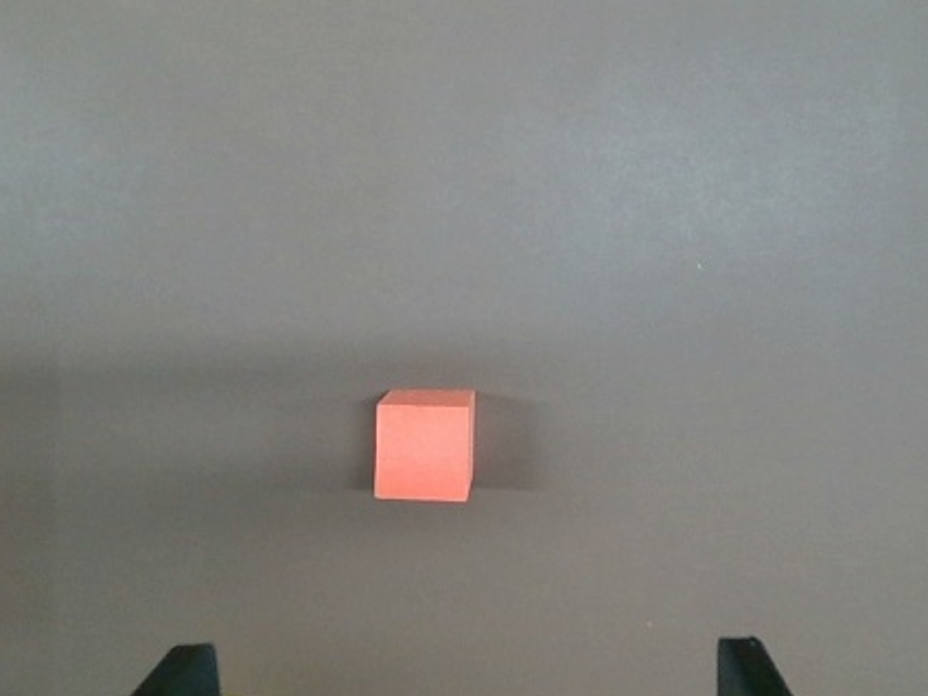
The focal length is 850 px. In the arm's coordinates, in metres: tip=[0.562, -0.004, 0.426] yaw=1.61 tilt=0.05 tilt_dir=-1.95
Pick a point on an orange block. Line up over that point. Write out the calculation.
Orange block: at (421, 425)
Where the gripper would land: (534, 370)
Offset right in the picture ≈ -0.069 m
Offset up in the picture ≈ -0.027 m
Picture right, in the arm's axes = (cos(yaw), sin(yaw)) = (cos(1.61), sin(1.61)) = (-0.039, 0.999)
Picture up, in the arm's axes = (-sin(yaw), cos(yaw)) = (-0.999, -0.039)
Move = offset right × picture right + offset up × picture up = -0.069 × (-0.039, 0.999) + (-0.027) × (-0.999, -0.039) = (0.030, -0.068) m
New position = tip + move = (0.562, -0.004) + (0.030, -0.068) = (0.592, -0.072) m
Distance to move = √(0.030² + (-0.068)²) = 0.074 m
Lined up to begin with (within 0.02 m)? 0.074 ≥ 0.02, so no
